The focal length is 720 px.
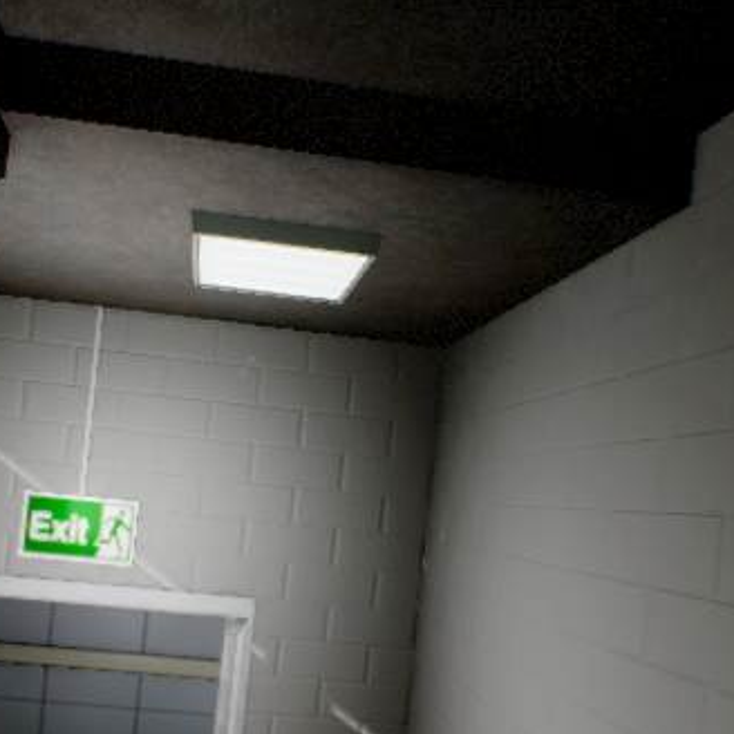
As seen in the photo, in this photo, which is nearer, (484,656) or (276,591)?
(484,656)

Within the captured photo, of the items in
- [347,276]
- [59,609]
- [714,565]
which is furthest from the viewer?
[59,609]

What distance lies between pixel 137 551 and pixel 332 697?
1065mm

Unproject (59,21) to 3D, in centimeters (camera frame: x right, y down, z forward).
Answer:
(-62, -67, 147)

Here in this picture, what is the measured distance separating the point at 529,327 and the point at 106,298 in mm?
1627

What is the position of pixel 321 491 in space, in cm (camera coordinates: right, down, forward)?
(-21, 55, 310)

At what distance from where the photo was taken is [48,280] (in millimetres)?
2674

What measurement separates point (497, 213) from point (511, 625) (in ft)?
4.03

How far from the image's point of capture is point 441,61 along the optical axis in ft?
5.18

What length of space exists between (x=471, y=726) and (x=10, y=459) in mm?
2099

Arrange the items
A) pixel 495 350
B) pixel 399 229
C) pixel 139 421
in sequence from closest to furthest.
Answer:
pixel 399 229
pixel 495 350
pixel 139 421

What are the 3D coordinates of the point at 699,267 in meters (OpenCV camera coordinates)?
(0.69, -0.19, 1.72)

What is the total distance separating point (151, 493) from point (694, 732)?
7.15 ft

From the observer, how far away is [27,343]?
292 cm

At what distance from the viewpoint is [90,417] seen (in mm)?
2906

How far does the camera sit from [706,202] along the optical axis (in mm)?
1751

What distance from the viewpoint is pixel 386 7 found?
143 centimetres

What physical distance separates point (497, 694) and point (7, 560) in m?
2.01

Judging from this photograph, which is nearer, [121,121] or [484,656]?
[121,121]

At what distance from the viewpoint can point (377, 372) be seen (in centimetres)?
324

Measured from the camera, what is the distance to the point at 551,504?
2.14 meters

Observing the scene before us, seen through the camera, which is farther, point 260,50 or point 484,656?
point 484,656

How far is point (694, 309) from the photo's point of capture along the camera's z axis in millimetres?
1707
